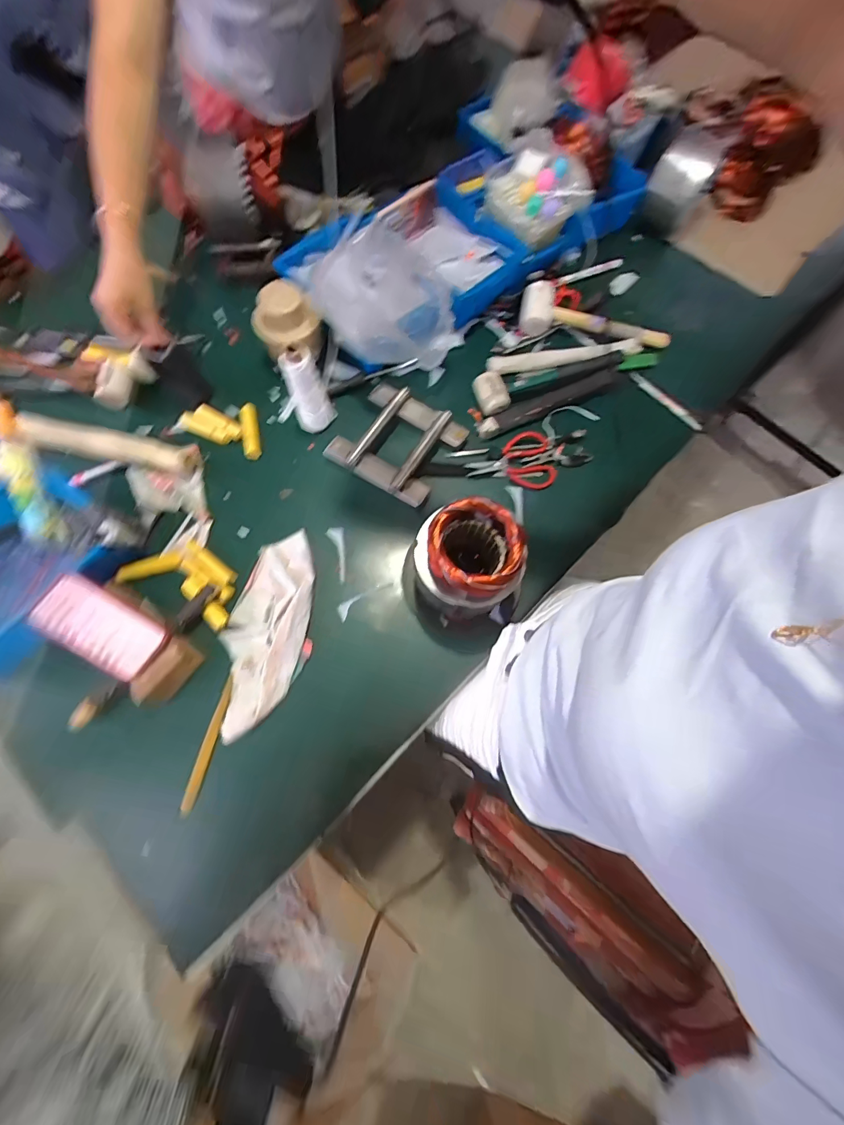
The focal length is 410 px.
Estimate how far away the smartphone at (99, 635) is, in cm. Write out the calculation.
Edge pixels: (45, 594), (153, 660)
Actual span across the line of sight ≈ 17.8 cm
Span in the image = √((153 - 45)² + (660 - 594)²) = 127 px
Distance from the camera = focal length · actual span / span in the image = 410 · 17.8 / 127 = 57.5 cm
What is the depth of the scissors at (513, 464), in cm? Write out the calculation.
Edge pixels: (471, 465), (554, 482)
Actual span across the line of sight ≈ 15.1 cm
Span in the image = √((554 - 471)² + (482 - 465)²) = 85 px
Distance from the camera = focal length · actual span / span in the image = 410 · 15.1 / 85 = 72.8 cm
